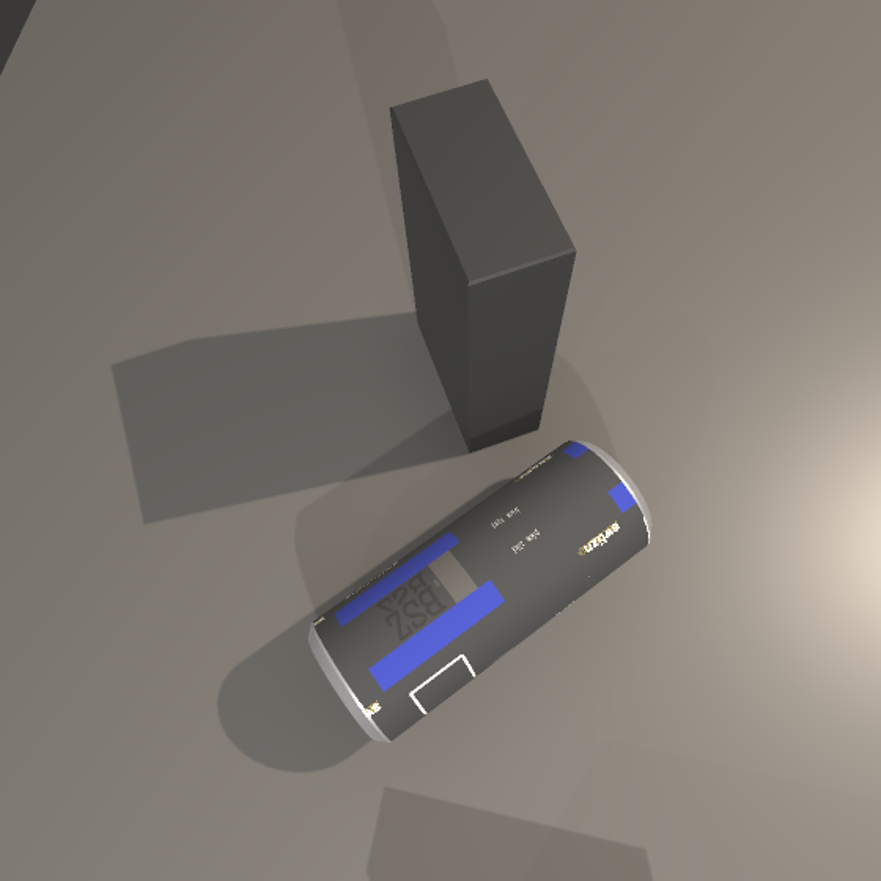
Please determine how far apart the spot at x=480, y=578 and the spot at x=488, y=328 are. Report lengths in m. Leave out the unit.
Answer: 0.090
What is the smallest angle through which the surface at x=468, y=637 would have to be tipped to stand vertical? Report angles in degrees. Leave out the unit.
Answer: 54
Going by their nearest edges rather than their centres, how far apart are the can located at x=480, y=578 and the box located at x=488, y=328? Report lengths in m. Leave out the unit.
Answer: 0.020
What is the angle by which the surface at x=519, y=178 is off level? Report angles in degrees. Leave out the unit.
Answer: 0
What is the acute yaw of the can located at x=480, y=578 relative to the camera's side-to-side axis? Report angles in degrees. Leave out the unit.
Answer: 36
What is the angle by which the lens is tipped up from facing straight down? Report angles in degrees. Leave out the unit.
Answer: 22
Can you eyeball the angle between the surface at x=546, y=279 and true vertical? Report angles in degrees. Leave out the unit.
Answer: 0
